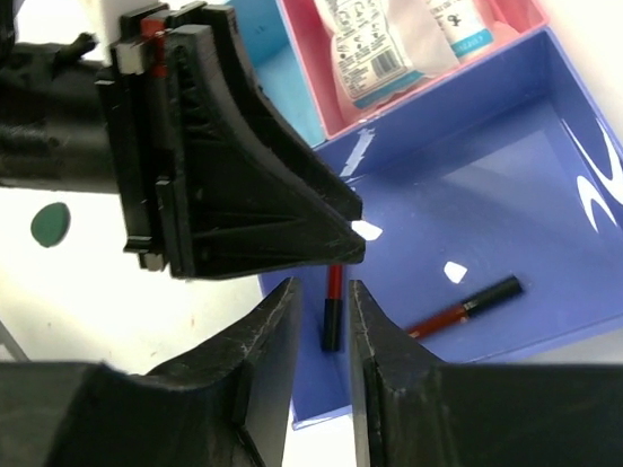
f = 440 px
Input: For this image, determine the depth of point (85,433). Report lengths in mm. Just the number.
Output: 37
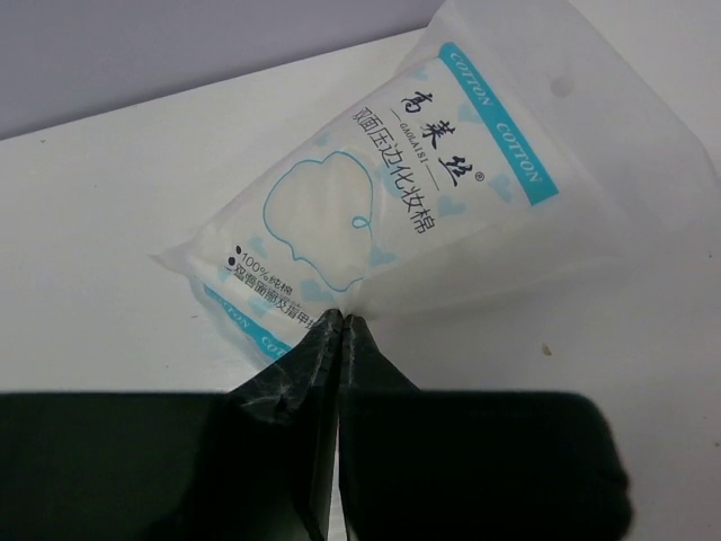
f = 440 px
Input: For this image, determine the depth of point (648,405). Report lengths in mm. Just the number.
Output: 161
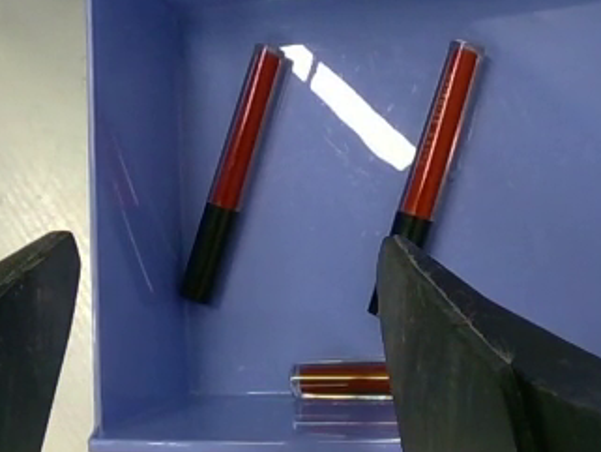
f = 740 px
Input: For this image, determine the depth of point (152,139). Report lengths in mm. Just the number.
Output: 275
